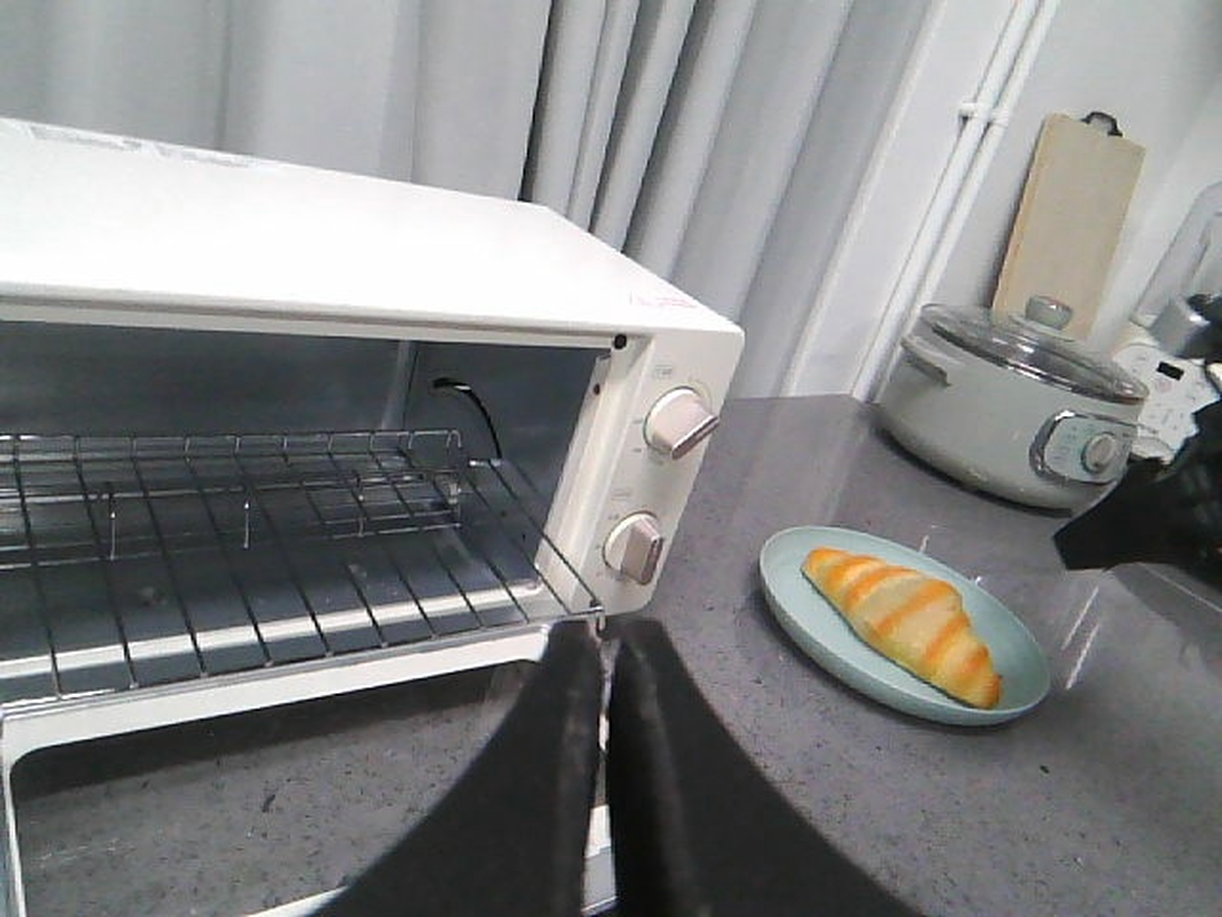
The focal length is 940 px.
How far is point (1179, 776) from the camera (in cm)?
58.3
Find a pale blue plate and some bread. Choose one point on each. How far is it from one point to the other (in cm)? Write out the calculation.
Pale blue plate: at (804, 612), depth ≈ 62.9 cm
Bread: at (905, 612), depth ≈ 62.0 cm
Gap across the image ≈ 6.4 cm
Depth gap = 62.9 - 62.0 = 0.9 cm
Straight-line distance = sqrt(gap across the image^2 + depth gap^2) = sqrt(6.4^2 + 0.9^2) = 6.5 cm
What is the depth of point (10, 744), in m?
0.343
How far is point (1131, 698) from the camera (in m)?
0.651
